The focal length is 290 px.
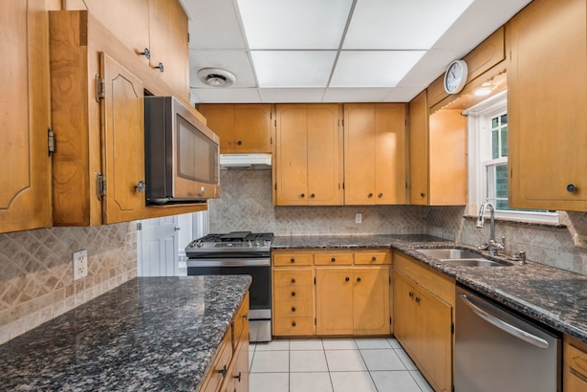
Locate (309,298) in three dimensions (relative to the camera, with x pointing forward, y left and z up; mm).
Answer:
(2675, -148, -963)

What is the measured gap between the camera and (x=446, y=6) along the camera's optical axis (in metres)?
1.55

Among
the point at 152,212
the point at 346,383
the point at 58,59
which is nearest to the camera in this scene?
the point at 58,59

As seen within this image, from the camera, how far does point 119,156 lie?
880 mm

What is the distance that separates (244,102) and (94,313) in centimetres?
233

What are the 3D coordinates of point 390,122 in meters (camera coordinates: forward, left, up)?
(3.01, -1.02, 0.77)

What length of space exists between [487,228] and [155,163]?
2398mm

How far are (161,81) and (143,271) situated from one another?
2.06 meters

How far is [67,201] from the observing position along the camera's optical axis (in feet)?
2.47

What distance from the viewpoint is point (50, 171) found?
74cm

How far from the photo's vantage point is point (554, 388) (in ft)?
3.37

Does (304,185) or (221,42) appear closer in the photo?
(221,42)

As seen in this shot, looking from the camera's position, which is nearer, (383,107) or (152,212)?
(152,212)

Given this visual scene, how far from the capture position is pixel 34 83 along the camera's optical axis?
0.70 metres

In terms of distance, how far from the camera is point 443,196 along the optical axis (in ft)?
8.47

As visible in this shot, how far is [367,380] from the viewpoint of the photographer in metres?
2.08

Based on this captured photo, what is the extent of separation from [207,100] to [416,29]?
6.43ft

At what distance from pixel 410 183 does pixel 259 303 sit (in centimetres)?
193

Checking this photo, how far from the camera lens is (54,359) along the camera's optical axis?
2.67 feet

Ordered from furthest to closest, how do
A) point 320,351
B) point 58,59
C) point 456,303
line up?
1. point 320,351
2. point 456,303
3. point 58,59

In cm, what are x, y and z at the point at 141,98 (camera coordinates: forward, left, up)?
(100, 53, 34)

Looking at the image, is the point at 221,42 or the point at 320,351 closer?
the point at 221,42

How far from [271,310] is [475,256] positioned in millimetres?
1769
